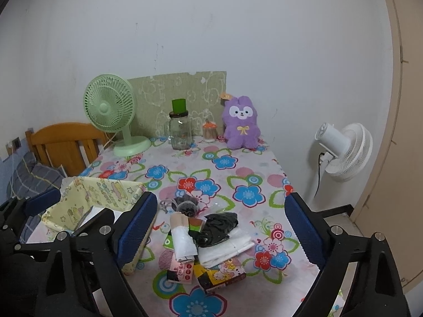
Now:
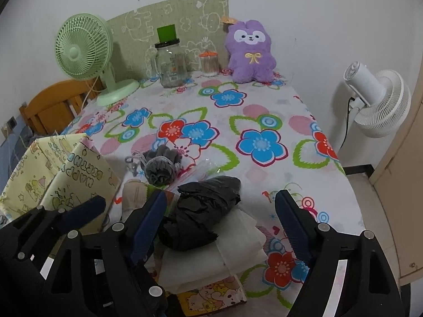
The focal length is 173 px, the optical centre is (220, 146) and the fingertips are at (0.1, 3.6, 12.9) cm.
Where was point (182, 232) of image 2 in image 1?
[213, 235]
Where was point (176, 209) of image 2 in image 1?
[206, 226]
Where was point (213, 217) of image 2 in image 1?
[227, 228]
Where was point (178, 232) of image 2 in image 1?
[211, 235]
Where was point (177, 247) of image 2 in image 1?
[210, 243]
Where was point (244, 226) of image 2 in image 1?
[243, 235]
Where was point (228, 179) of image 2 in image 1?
[231, 213]
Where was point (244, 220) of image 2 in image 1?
[242, 232]
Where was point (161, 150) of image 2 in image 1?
[187, 197]
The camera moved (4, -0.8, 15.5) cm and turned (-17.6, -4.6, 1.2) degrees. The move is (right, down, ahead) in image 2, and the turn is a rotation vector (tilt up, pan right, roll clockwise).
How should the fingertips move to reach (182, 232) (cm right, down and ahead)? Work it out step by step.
Same point in image 1: (213, 235)
Lens distortion: too large to triangulate
Estimated depth ≈ 11.3 cm
Right of the camera ≈ -2.8 cm
Down from the camera ≈ 6.3 cm
From the fingertips = (right, down, depth) - fingertips = (-2.8, 6.3, 11.3) - (0.1, 3.6, 12.9) = (-2.9, 2.7, -1.6) cm
Is that point where the fingertips would close? no
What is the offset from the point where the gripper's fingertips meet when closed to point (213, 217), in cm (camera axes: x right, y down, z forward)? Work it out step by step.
Same point in image 1: (227, 228)
Lens distortion: too large to triangulate
Estimated depth ≈ 12.7 cm
Right of the camera ≈ -0.5 cm
Down from the camera ≈ 5.5 cm
From the fingertips = (right, down, depth) - fingertips = (-0.5, 5.5, 12.7) - (0.1, 3.6, 12.9) = (-0.6, 1.9, -0.2) cm
Is that point where the fingertips would close? maybe
